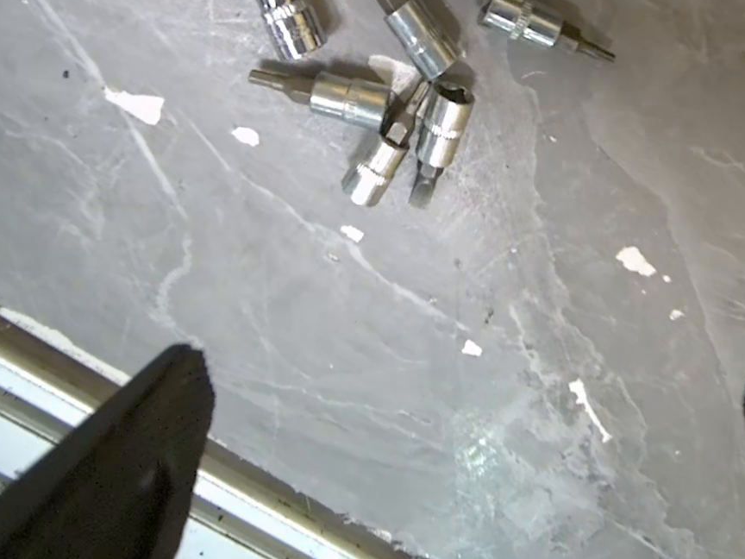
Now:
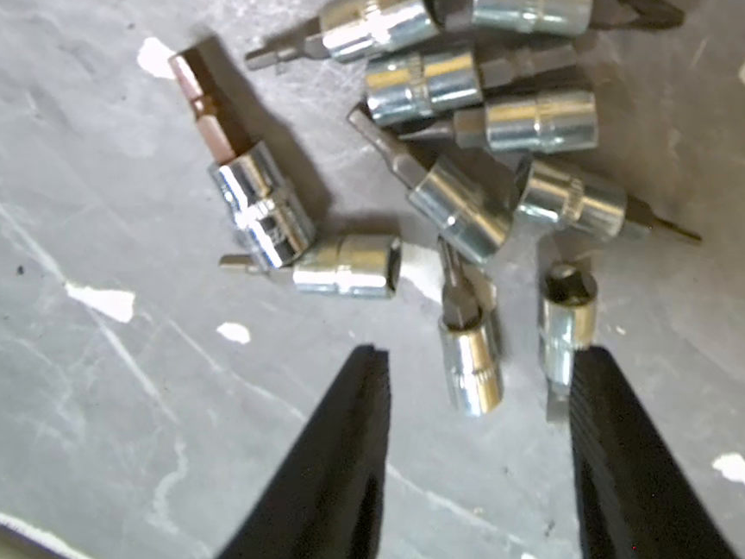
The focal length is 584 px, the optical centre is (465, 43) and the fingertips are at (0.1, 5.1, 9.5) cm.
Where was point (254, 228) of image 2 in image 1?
[279, 24]
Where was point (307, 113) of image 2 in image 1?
out of view
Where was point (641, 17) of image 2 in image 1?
out of view
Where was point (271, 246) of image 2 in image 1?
[290, 41]
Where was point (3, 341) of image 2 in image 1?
[40, 141]
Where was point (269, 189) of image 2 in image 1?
out of view
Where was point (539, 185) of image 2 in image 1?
[500, 2]
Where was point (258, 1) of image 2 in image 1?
out of view
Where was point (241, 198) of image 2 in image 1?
[270, 0]
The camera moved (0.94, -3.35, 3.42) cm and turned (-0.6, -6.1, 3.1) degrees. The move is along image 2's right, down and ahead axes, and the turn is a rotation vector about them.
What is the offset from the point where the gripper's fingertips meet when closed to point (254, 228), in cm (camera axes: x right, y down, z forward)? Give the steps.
Match in image 1: (279, 24)
Lens distortion: small
With the camera's turn undone = (279, 24) rotated by (0.6, 6.1, -3.1) degrees = (345, 27)
Shift in y = 27 - 228 = -201 px
Pixels from centre = 27 - 43 = -16 px
Depth = (focal length · move down - pixels from centre · move ahead) / shift = (584 · (-3.35) - (-16) · 3.42) / (-201) = (-1956.4 - (-54.72)) / (-201) = -1901.68 / (-201) = 9.5 cm
Right of the camera ≈ -3.4 cm
Down from the camera ≈ 2.8 cm
Offset = (right, down, depth) - fingertips = (-3.4, 2.8, 9.5) - (0.1, 5.1, 9.5) = (-3.5, -2.3, 0.0) cm
Would closing now pinch that exact spot? no
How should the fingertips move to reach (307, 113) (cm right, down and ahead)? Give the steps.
Match in image 1: out of view, so can't triangulate
Depth by eye ≈ 10.7 cm
Right of the camera = (x - centre x) · depth / focal length = (307 - 465) · 10.7 / 584 = -2.9 cm
Down from the camera = (y - centre y) · depth / focal length = (113 - 43) · 10.7 / 584 = 1.3 cm
Offset = (right, down, depth) - fingertips = (-2.9, 1.3, 10.7) - (0.1, 5.1, 9.5) = (-3.0, -3.8, 1.2) cm
Would closing now pinch that exact spot? no
